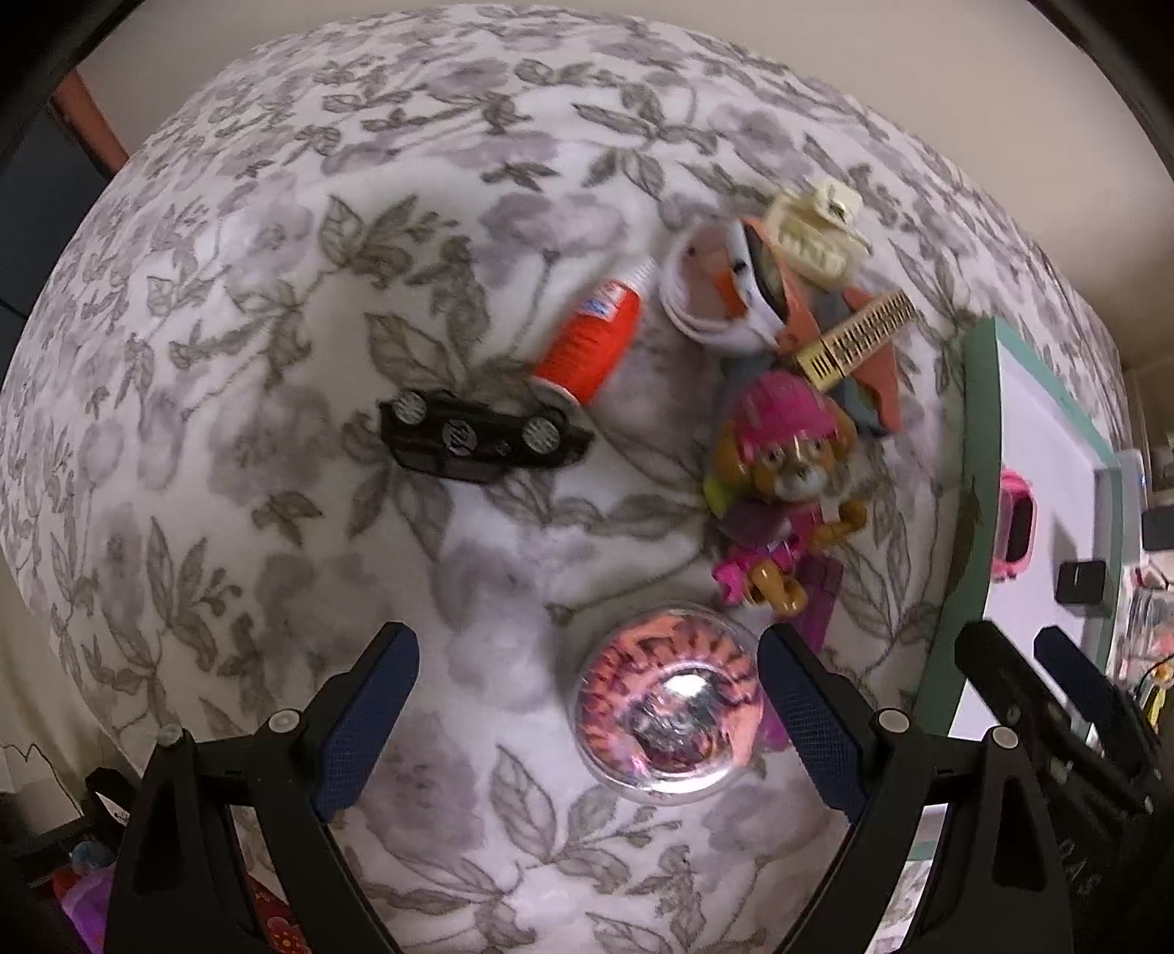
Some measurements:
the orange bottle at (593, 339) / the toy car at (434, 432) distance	6 cm
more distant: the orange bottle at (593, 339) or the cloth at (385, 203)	the cloth
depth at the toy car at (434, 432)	14 cm
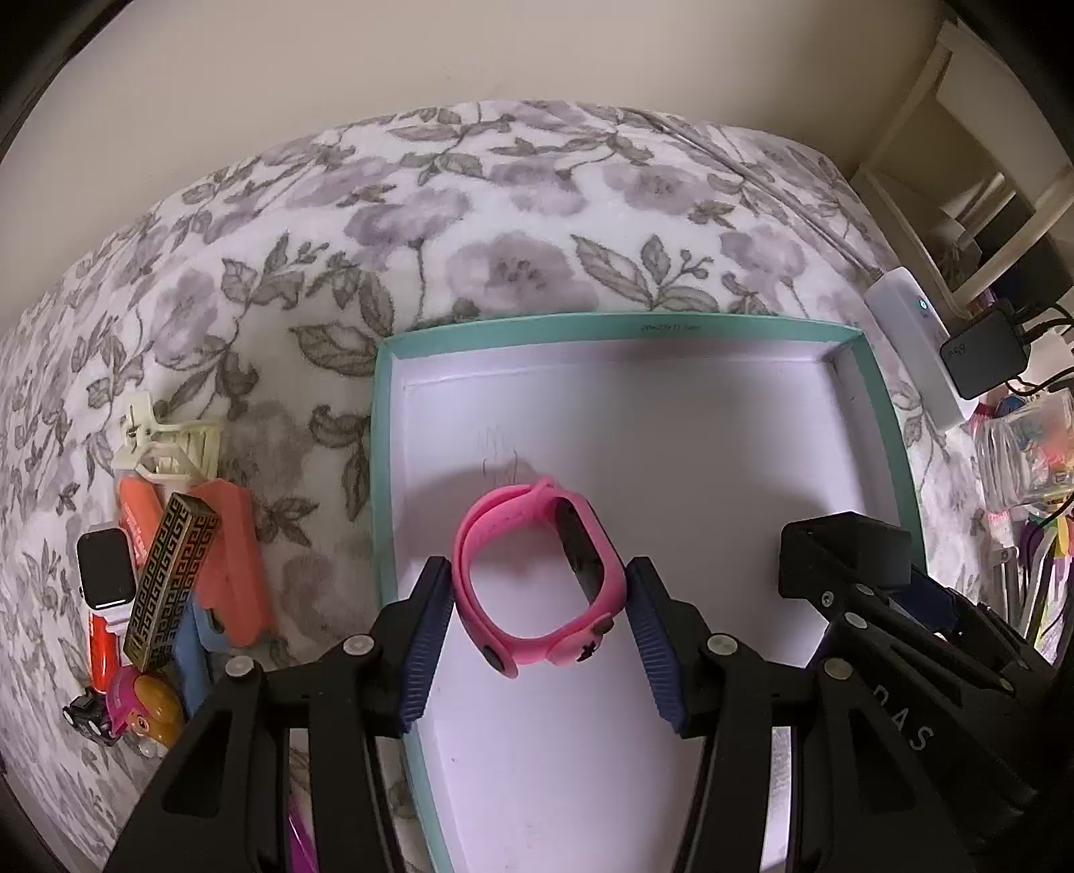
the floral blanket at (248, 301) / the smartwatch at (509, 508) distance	19 cm
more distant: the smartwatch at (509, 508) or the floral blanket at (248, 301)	the floral blanket
